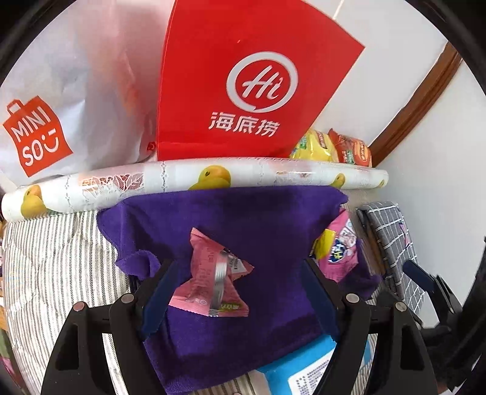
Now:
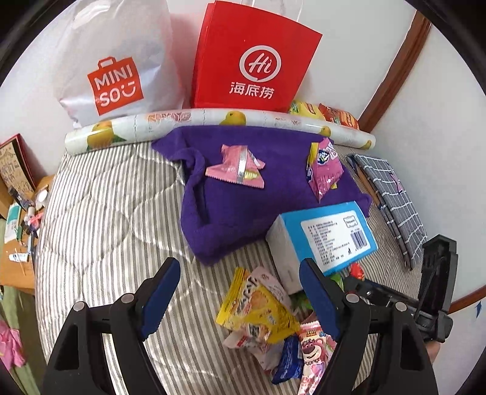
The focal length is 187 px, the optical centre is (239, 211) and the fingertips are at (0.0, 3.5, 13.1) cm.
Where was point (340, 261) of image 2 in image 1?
out of view
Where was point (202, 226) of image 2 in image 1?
[167, 383]
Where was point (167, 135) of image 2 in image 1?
[113, 208]
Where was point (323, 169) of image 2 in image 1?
[334, 267]
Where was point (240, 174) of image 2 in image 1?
[214, 305]
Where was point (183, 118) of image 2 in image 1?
[130, 184]
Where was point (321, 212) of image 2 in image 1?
[319, 353]
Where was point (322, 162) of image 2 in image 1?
[334, 259]
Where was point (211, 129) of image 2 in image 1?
[176, 200]
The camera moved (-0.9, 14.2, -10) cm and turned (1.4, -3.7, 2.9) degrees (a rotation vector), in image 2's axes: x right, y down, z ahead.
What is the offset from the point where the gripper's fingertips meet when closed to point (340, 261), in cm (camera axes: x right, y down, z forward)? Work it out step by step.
Same point in image 1: out of view, so can't triangulate
Estimated depth ≈ 19.5 cm
Right of the camera ≈ 12.0 cm
Down from the camera ≈ 6.0 cm
Offset = (right, down, depth) − fingertips = (12.0, 6.0, 19.5) − (0.0, 3.5, 13.1) = (12.0, 2.5, 6.4) cm
Would closing now pinch that exact spot? no
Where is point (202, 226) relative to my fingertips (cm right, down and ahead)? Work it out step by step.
Same point in image 1: (167, 383)
Lens distortion: too large to triangulate
Estimated depth ≈ 20.1 cm
Right of the camera = (x − centre x) × depth / focal length = (202 − 239) × 20.1 / 187 = -4.0 cm
Down from the camera = (y − centre y) × depth / focal length = (226 − 211) × 20.1 / 187 = 1.6 cm
Offset = (right, down, depth) − fingertips = (-4.0, 1.6, 20.1) − (0.0, 3.5, 13.1) = (-4.0, -1.9, 7.0) cm
Would closing now pinch that exact spot? no
